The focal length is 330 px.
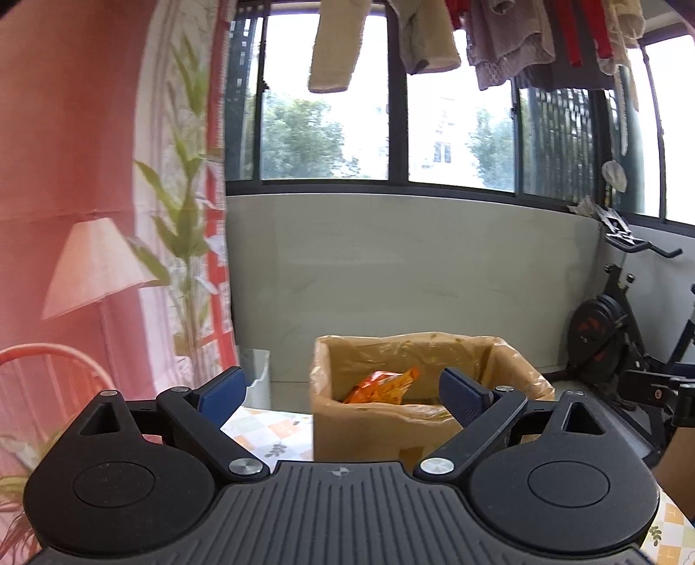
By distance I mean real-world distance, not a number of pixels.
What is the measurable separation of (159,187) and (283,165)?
3.733 feet

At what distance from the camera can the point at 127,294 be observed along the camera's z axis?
43.8 cm

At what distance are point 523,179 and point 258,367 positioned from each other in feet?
5.723

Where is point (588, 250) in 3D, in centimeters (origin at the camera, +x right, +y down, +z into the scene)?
(155.3, -26.7, 155.4)

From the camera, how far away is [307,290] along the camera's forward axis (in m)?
1.571

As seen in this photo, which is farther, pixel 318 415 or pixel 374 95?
pixel 374 95

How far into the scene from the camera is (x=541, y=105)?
1494mm

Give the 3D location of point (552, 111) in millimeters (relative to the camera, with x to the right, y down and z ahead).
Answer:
(1383, -1181, 1505)

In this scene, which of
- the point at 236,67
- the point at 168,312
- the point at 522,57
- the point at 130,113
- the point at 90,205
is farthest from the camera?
the point at 236,67

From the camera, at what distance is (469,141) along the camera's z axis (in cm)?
153.5

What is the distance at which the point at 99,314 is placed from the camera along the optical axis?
0.367 meters

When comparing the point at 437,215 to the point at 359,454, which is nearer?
the point at 359,454

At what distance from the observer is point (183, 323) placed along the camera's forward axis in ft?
2.090

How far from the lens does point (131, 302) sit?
1.478 ft

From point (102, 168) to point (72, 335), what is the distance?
232mm

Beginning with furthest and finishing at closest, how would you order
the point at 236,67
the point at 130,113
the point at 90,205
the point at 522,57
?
the point at 236,67 > the point at 522,57 > the point at 130,113 > the point at 90,205

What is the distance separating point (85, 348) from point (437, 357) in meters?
0.553

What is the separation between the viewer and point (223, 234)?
0.825 m

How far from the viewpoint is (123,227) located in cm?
41.1

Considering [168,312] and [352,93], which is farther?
[352,93]

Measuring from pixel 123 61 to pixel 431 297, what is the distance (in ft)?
5.240

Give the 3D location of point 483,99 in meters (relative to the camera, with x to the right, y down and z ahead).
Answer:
(0.814, -1.099, 1.455)

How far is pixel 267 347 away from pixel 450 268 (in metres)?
1.034
